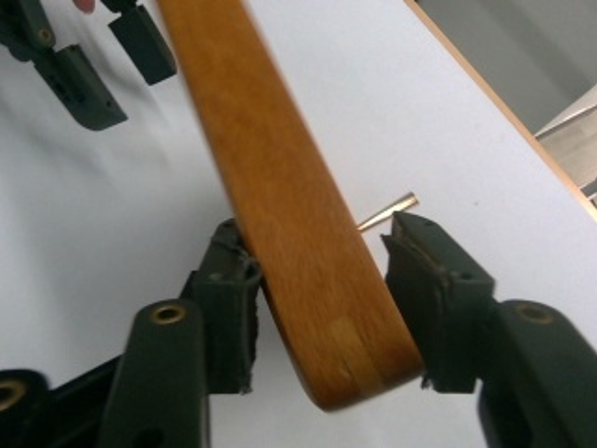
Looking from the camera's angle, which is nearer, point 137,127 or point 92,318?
point 92,318

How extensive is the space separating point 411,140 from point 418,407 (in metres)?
0.207

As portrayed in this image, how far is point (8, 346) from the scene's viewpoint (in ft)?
0.549

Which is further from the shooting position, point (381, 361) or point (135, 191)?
point (135, 191)

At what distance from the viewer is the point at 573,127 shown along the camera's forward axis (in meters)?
1.904

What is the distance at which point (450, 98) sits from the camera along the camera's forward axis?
394mm

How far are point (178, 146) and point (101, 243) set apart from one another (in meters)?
0.078

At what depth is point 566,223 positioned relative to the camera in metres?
0.360

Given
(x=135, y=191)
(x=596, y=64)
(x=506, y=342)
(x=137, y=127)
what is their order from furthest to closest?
(x=596, y=64)
(x=137, y=127)
(x=135, y=191)
(x=506, y=342)

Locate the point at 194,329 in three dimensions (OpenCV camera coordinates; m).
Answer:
(-0.017, 0.017, 0.066)

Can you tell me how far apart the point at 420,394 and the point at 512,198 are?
20.5 centimetres

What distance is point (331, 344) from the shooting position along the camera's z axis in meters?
0.078

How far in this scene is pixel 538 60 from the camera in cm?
144.2

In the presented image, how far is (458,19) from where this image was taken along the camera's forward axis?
1550 mm

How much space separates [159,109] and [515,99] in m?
1.637

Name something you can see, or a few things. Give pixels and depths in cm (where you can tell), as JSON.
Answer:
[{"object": "block", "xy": [278, 187], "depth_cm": 9.1}, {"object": "pin", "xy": [387, 213]}]

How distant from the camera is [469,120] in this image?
0.386 metres

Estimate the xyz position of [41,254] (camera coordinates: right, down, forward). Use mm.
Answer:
(-122, 15, 189)
